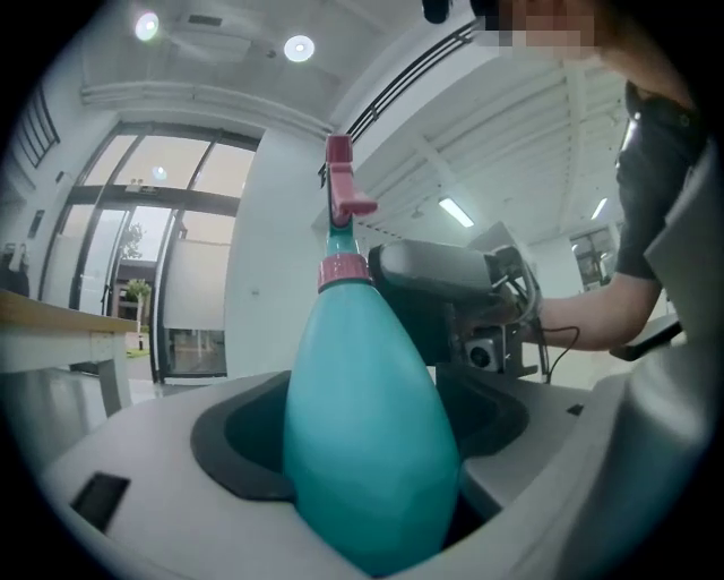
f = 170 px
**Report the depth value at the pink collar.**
82 mm

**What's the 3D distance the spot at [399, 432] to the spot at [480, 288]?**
77 mm

